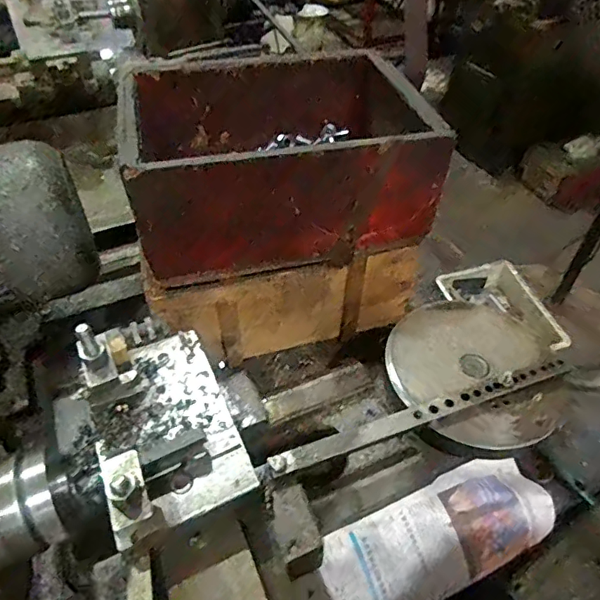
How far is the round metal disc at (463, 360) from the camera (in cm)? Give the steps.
Edge pixels: (392, 386), (565, 387)
Physical size ≈ 18.7 cm
Size in pixels = √((565 - 392)² + (387 - 386)²) = 173 px
Focal length ≈ 500 px
Distance from the camera = focal length · physical size / size in pixels = 500 · 18.7 / 173 = 54.0 cm
